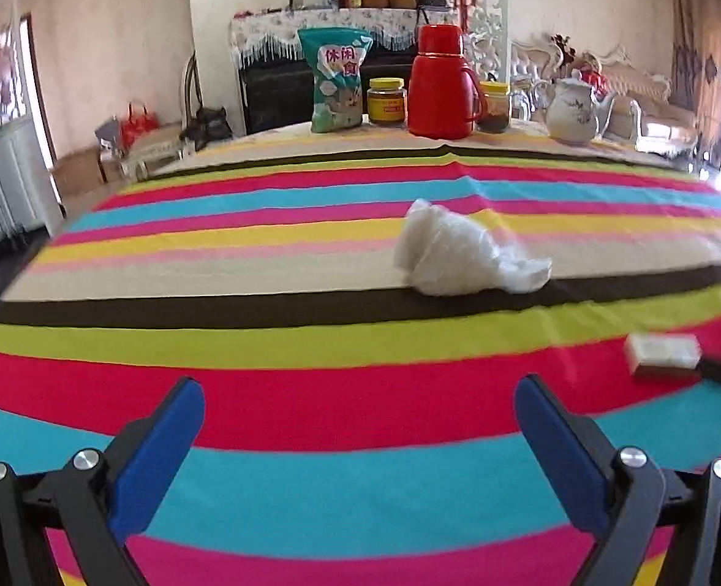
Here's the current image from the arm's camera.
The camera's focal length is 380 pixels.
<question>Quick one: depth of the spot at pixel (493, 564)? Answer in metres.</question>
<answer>The camera is 0.141 m from the spot at pixel (493, 564).</answer>
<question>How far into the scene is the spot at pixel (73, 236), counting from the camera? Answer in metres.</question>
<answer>It's roughly 0.447 m from the lens.</answer>
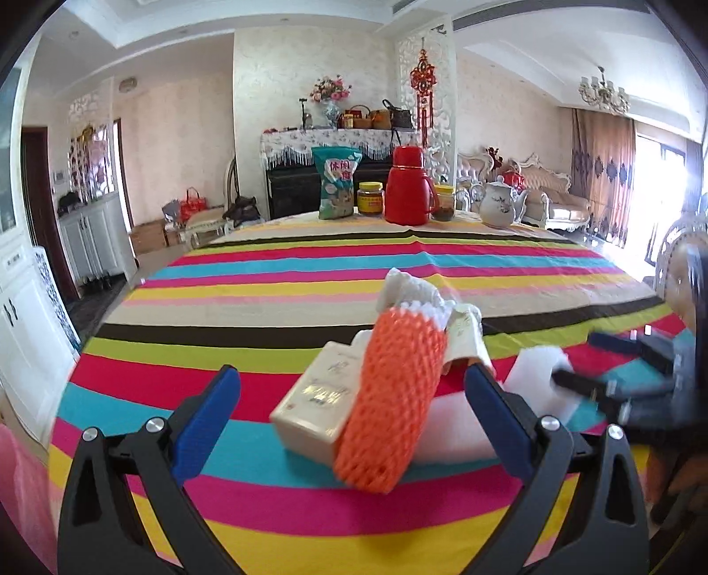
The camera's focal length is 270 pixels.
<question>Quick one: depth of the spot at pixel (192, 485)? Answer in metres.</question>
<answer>The camera is 0.152 m from the spot at pixel (192, 485).</answer>
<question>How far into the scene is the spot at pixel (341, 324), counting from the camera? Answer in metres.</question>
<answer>It's roughly 0.360 m from the lens.</answer>
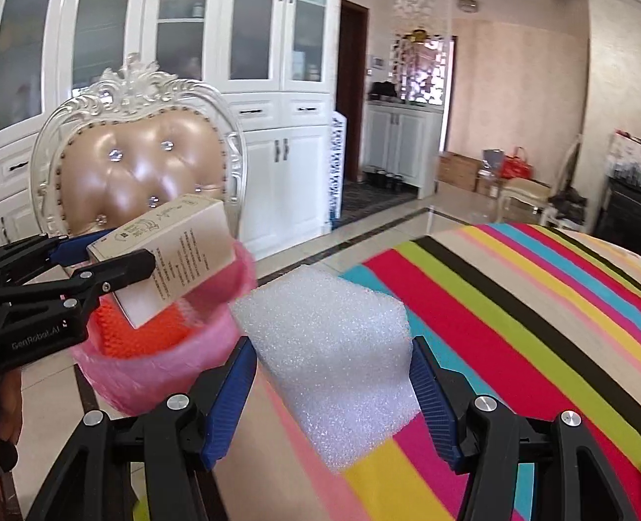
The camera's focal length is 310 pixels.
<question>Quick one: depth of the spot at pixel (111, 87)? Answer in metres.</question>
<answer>The camera is 0.480 m from the spot at pixel (111, 87).</answer>
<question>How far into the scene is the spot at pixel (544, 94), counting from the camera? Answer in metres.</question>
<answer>It's roughly 2.538 m from the lens.</answer>
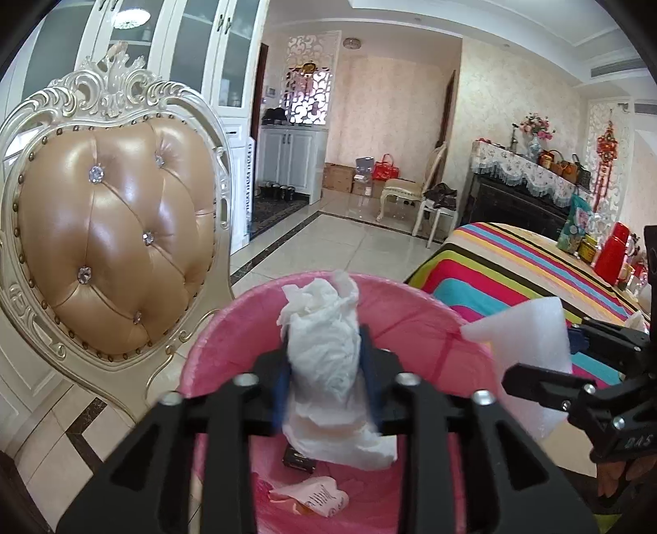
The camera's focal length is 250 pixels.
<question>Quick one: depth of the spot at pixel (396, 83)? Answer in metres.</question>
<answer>The camera is 3.079 m from the spot at pixel (396, 83).</answer>
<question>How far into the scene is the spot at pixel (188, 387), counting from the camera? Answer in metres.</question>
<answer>It's roughly 0.121 m from the lens.</answer>
